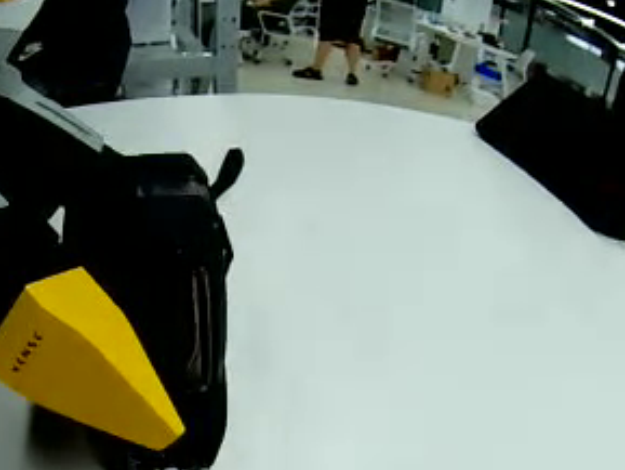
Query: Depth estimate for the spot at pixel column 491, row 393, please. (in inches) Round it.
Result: Maybe 8 inches.
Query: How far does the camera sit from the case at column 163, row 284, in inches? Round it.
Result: Roughly 5 inches from the viewpoint.
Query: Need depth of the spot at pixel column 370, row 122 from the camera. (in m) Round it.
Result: About 0.50 metres from the camera.
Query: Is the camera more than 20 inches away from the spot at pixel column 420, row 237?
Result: no
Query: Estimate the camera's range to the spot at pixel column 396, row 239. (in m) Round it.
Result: Depth: 0.29 metres.
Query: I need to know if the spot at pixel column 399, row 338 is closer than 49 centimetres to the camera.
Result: yes
